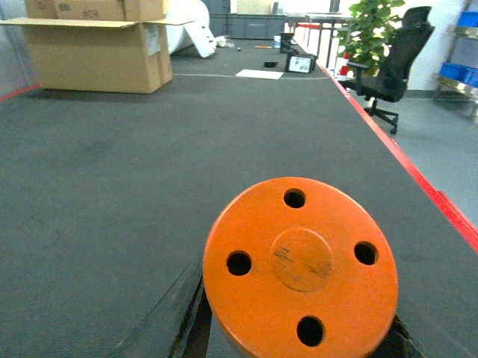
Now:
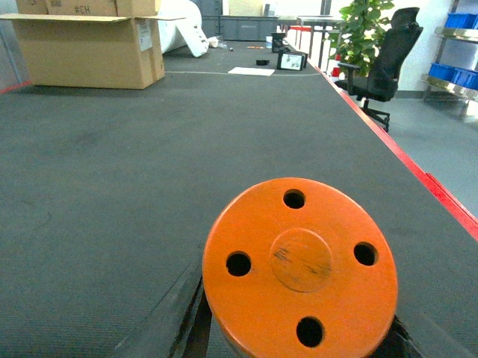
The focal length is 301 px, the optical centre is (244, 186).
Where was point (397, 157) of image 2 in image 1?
[408, 172]
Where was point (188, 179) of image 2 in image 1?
[196, 195]
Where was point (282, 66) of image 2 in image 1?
[291, 68]
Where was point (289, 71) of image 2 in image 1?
[297, 74]
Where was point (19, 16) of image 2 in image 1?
[28, 21]
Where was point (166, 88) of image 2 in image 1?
[173, 92]
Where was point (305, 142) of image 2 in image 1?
[314, 153]
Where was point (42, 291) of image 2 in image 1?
[52, 319]
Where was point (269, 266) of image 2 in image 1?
moved
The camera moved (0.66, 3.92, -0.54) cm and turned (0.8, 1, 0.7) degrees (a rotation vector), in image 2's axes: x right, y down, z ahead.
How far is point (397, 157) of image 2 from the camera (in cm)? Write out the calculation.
In image 1: (408, 172)
Lens distortion: small
With the camera's turn undone = (408, 172) rotated by (-0.8, -1, -0.7) degrees = (401, 174)
Disparity in y = 174 - 157 = 17 px
Pixels from centre = 174 - 186 = -12 px
Depth = (focal length * move down - pixels from centre * move ahead) / disparity = (301 * 3.92 - (-12) * (-0.54)) / 17 = (1179.92 - 6.48) / 17 = 1173.44 / 17 = 69.0 cm
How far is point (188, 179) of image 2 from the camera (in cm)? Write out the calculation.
In image 1: (196, 195)
Lens distortion: small
With the camera's turn undone = (196, 195) rotated by (-0.8, -1, -0.7) degrees = (191, 200)
Disparity in y = 200 - 179 = 21 px
Pixels from centre = 200 - 186 = 14 px
Depth = (focal length * move down - pixels from centre * move ahead) / disparity = (301 * 3.92 - 14 * (-0.54)) / 21 = (1179.92 - (-7.56)) / 21 = 1187.48 / 21 = 56.5 cm
